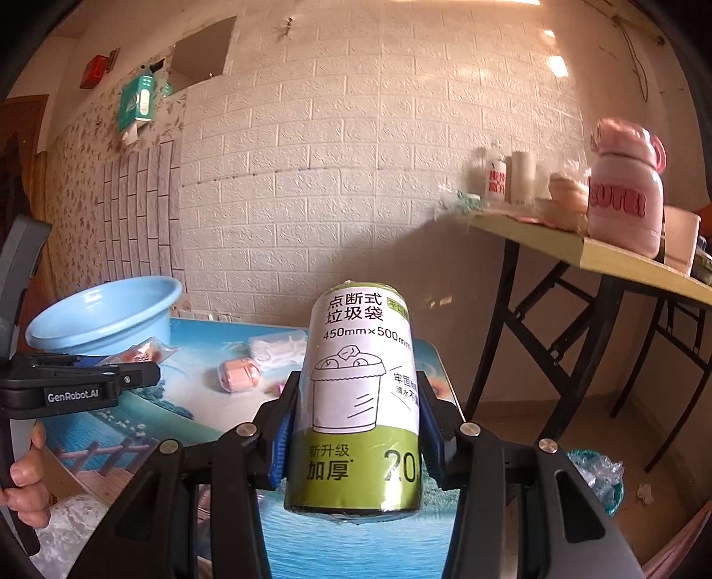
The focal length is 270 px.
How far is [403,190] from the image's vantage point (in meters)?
0.705

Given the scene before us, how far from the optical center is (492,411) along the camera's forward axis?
0.925 meters

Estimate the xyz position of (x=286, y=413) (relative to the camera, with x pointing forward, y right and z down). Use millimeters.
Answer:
(84, -23, 36)

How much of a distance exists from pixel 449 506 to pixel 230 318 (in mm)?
936

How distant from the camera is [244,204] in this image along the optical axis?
766 millimetres

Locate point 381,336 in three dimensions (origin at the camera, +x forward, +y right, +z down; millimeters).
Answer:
(99, 9, 11)

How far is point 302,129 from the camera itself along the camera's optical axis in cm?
66.5

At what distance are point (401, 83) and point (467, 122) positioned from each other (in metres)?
0.223

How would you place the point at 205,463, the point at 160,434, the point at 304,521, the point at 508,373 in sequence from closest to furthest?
the point at 205,463
the point at 304,521
the point at 160,434
the point at 508,373

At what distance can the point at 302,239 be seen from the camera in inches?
31.06

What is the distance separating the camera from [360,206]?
0.735 m

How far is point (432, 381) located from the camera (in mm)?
310

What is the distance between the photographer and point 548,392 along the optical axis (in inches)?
34.73

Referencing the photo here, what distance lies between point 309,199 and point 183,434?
69.5 cm

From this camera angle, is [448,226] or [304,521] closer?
[304,521]

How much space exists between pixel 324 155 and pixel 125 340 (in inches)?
27.06

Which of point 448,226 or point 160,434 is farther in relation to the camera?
point 448,226

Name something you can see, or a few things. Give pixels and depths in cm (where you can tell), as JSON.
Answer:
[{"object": "side table", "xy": [592, 250]}, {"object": "pink case", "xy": [238, 374], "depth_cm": 26.4}, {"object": "bin bag", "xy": [596, 472]}]
